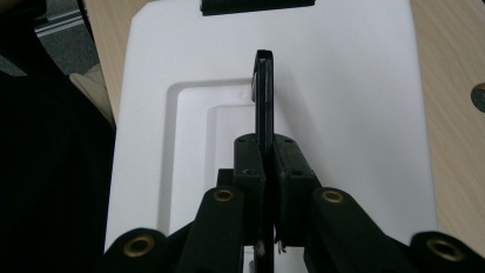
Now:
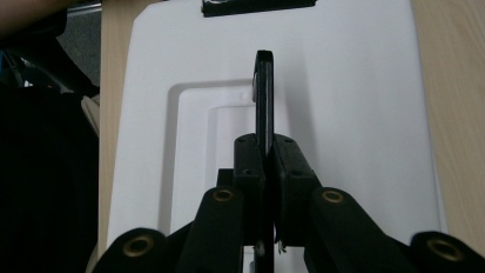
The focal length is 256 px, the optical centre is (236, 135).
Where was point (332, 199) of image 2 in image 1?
on the gripper
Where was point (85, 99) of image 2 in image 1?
[73, 75]
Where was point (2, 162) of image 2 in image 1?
[17, 120]
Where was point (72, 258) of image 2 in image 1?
[97, 204]
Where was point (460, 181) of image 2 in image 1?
hidden
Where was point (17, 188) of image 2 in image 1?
[35, 141]
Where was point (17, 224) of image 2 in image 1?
[42, 172]
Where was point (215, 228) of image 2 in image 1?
on the gripper
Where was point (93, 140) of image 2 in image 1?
[91, 105]
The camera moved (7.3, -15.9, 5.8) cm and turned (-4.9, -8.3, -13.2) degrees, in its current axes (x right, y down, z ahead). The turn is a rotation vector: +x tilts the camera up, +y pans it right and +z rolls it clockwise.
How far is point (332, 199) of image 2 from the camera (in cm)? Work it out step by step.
Match in image 1: it moves with the camera, so can't triangulate
Depth ≈ 6.9 cm
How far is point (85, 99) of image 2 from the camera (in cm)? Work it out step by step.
Match in image 1: (73, 75)
Lens distortion: small
Corrected for the turn = (73, 75) rotated by (4.9, 8.3, 13.2) degrees = (136, 27)
Parallax in y = 27 − 99 = -72 px
Pixels from centre = 27 − 135 = -108 px
Depth = (focal length × move down − pixels from centre × move ahead) ÷ parallax = (256 × (-15.9) − (-108) × 5.8) ÷ (-72) = (-4070.4 − (-626.4)) ÷ (-72) = -3444 ÷ (-72) = 47.8 cm
